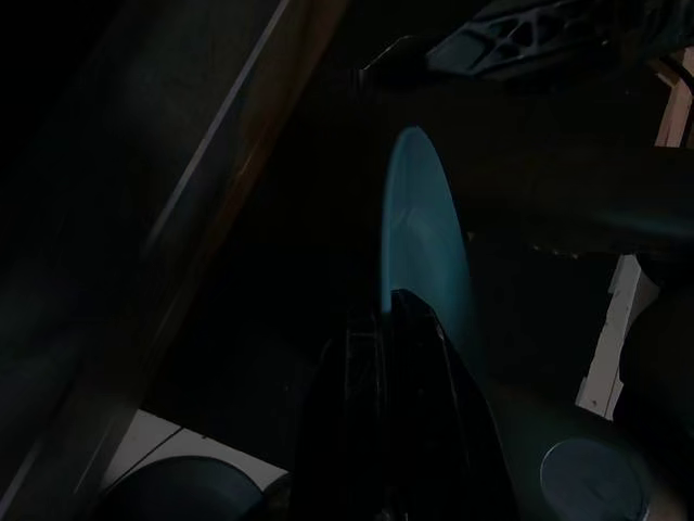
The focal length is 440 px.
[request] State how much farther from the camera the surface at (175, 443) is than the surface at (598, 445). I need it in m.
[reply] approx. 0.459 m
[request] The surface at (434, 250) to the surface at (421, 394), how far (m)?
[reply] approx. 0.151 m
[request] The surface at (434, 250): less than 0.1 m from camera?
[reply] no
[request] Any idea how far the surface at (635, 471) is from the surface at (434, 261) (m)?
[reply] approx. 0.175 m
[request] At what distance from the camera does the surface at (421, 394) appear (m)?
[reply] approx. 0.072 m
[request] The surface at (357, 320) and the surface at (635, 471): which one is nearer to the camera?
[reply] the surface at (357, 320)
